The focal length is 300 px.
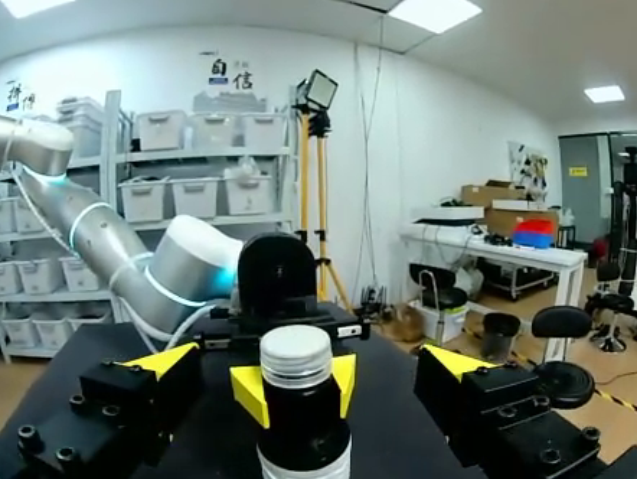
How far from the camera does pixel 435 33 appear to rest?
2202 mm

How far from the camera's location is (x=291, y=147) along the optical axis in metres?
1.864

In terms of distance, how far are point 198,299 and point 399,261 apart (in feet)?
8.741

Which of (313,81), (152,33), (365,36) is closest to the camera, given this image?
(313,81)

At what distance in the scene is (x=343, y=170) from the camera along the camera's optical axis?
8.324 ft

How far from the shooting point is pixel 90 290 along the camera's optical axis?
1427 mm

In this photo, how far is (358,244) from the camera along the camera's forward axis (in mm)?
2653

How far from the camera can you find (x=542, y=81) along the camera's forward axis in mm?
2680

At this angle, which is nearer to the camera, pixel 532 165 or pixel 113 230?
pixel 113 230

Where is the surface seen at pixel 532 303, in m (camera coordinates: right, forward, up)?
(2.150, 2.447, -0.625)

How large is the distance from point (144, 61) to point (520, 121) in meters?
4.665

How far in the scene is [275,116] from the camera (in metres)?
1.816

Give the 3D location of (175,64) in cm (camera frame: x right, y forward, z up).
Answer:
(-114.2, 195.1, 141.8)

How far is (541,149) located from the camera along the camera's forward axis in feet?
12.289

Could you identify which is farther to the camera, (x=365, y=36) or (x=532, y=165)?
(x=532, y=165)

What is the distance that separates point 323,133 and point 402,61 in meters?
1.551

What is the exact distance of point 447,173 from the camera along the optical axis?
297.4 cm

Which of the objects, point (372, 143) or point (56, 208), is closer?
point (56, 208)

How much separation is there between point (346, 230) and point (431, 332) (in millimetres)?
1107

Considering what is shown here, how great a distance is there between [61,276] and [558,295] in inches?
117.30

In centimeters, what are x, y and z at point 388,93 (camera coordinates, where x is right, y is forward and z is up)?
(67.5, 263.7, 141.1)

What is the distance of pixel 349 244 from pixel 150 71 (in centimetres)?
224.8

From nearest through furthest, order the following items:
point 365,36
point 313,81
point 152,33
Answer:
point 313,81 < point 152,33 < point 365,36
